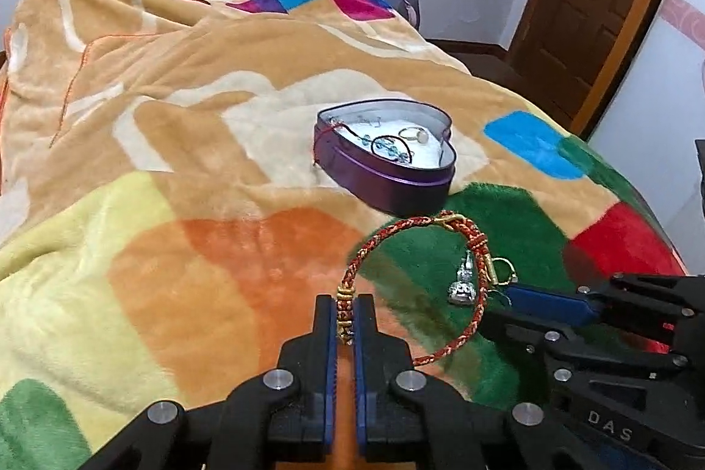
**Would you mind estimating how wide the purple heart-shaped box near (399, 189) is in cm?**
About 9.3cm.

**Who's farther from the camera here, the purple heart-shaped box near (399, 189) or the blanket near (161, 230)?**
The purple heart-shaped box.

